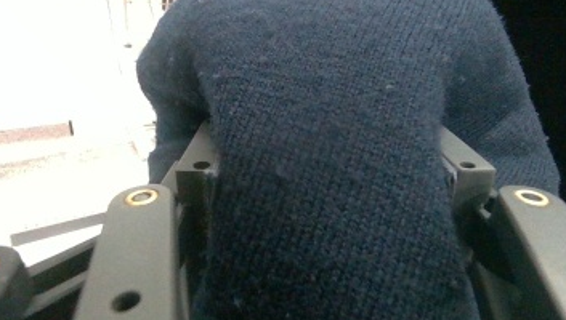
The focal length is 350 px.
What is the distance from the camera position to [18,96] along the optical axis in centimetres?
139.8

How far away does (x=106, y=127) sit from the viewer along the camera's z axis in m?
1.70

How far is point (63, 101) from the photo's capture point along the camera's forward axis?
4.963ft

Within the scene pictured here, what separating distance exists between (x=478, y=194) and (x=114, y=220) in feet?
0.27

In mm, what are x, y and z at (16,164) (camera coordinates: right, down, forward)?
(-1026, 16, 1364)

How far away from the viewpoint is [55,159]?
1432 millimetres

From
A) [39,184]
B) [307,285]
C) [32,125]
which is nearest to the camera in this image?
[307,285]

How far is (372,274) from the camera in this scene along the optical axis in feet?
0.23

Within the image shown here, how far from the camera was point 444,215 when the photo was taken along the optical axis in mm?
75

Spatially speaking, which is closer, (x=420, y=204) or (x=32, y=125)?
(x=420, y=204)

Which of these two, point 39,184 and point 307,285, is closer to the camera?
point 307,285

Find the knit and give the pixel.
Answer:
(331,180)

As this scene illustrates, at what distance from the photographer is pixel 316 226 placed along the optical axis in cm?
7.3

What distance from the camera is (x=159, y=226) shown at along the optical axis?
68 millimetres

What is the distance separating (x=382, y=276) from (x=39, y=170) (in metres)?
1.61

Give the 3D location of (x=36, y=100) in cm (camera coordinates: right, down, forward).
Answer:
(-100.2, -24.3, 144.4)

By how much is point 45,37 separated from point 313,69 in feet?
5.38

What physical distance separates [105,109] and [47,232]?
5.752 ft
